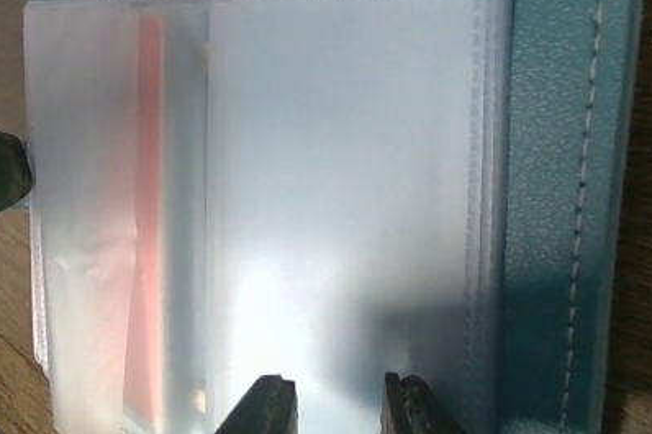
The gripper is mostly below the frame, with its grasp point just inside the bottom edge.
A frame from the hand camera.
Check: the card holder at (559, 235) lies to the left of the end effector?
no
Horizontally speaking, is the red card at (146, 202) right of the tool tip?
no
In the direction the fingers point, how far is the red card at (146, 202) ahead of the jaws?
1.7 inches
